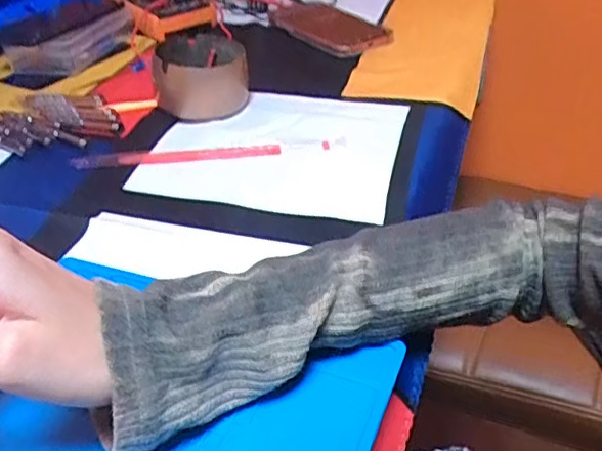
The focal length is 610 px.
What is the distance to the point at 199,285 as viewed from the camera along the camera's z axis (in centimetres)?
28.5

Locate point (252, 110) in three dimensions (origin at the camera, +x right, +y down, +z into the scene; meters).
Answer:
(-0.046, -0.109, 0.577)

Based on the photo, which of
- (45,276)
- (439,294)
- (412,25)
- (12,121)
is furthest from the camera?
(412,25)

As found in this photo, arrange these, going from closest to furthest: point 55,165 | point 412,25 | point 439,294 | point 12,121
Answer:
point 439,294 < point 55,165 < point 12,121 < point 412,25

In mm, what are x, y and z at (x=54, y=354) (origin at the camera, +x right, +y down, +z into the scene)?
(-90, 47, 223)

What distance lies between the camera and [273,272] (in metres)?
0.289

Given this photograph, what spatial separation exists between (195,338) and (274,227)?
16.6 centimetres

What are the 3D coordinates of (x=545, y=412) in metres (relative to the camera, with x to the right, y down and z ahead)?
(0.274, 0.210, 0.687)

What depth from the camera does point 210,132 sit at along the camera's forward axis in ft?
1.808

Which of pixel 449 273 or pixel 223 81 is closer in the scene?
pixel 449 273

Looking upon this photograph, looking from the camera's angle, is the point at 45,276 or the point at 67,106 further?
the point at 67,106

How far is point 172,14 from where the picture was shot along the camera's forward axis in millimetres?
748

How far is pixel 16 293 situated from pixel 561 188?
0.987 meters

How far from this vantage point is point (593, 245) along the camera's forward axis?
32.1cm

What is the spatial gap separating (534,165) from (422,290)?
721 mm

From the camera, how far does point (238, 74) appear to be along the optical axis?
56.5 cm

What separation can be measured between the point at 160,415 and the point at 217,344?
0.037m

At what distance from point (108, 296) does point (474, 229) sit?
0.665ft

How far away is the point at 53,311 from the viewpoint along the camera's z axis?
22.8 cm

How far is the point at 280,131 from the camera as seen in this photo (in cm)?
54.6

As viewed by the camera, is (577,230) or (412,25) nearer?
(577,230)

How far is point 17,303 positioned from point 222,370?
9.3 centimetres

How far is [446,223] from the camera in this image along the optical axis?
0.344 metres
